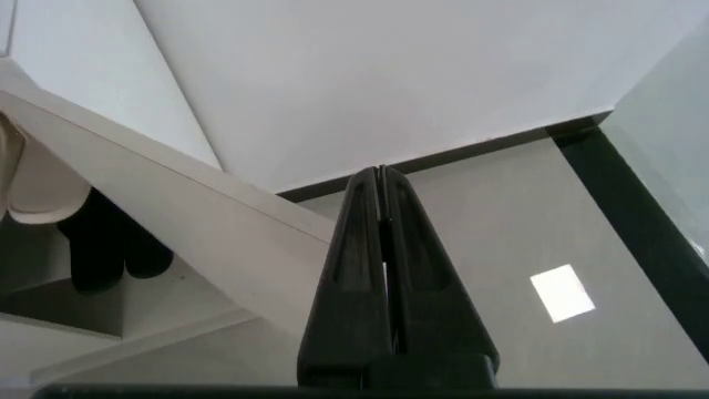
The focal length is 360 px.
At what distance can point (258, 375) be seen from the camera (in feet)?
2.799

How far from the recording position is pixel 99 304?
31.14 inches

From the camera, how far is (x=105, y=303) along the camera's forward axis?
798 millimetres

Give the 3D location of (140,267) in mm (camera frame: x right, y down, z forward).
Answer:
(-355, 117, 605)

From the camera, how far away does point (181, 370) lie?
0.830 metres

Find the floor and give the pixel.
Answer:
[499, 222]

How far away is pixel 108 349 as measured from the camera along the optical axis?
760mm

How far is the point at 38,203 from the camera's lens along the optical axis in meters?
0.378

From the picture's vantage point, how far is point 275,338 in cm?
88.1

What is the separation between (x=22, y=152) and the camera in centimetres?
38.2

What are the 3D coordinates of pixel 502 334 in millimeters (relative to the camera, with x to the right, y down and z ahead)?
(391, 351, 925)
